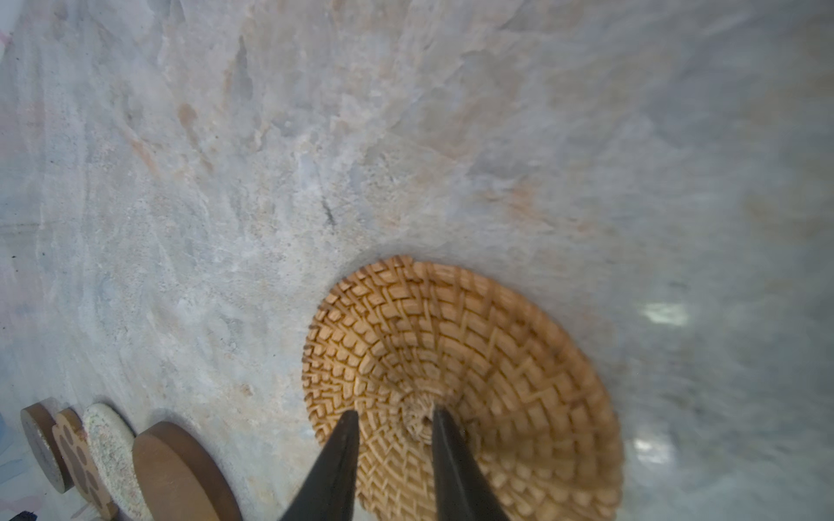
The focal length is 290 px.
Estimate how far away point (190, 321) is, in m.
0.159
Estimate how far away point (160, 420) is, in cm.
20.6
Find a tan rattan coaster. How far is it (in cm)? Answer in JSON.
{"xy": [496, 343], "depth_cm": 8.0}
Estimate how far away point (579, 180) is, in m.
0.068
